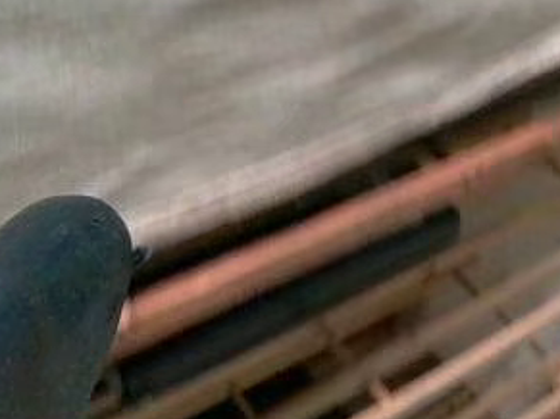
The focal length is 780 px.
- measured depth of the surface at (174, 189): 239 mm
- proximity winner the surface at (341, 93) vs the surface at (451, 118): The surface at (341, 93)
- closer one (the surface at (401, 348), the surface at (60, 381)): The surface at (60, 381)
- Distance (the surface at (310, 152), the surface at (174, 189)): 51 mm
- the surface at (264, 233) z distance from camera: 287 mm
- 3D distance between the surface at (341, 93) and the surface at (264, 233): 64 mm
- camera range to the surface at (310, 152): 263 mm
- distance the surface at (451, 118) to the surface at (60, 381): 243 mm
